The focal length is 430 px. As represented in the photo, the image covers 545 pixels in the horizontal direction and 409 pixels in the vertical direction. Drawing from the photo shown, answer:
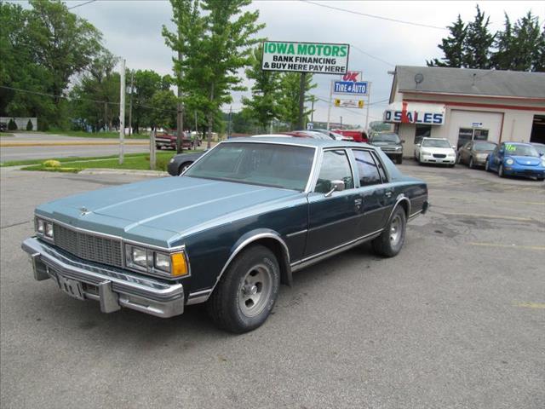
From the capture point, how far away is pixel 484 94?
28.7 meters

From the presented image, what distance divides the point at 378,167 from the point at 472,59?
5488cm

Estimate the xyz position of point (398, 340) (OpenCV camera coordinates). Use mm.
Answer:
(1014, 1097, 3490)

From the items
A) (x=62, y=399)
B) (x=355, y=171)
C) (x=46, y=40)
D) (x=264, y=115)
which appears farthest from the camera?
(x=46, y=40)

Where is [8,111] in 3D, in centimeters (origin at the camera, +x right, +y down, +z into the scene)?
(-3425, -1208, 5600)

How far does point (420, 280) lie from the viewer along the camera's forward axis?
498 cm

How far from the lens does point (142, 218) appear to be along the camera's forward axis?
10.4 feet

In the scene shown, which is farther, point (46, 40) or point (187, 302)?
point (46, 40)

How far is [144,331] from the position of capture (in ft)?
11.4

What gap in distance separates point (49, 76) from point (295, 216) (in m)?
69.3

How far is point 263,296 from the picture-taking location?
3658 mm

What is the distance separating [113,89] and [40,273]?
259 ft

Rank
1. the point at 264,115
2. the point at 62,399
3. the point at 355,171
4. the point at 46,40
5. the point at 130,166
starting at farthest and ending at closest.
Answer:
the point at 46,40
the point at 264,115
the point at 130,166
the point at 355,171
the point at 62,399

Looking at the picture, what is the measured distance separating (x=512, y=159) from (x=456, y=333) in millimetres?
15898

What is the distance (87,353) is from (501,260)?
17.5ft

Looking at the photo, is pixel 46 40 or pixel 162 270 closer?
pixel 162 270

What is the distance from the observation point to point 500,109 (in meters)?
28.8

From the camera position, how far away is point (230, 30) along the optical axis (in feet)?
60.2

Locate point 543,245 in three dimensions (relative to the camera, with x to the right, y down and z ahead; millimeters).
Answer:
(4316, 657, 6879)

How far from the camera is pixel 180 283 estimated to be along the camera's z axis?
2916 millimetres

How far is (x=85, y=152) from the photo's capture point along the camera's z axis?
24109mm

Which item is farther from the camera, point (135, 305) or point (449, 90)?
point (449, 90)

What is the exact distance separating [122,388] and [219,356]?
700 mm
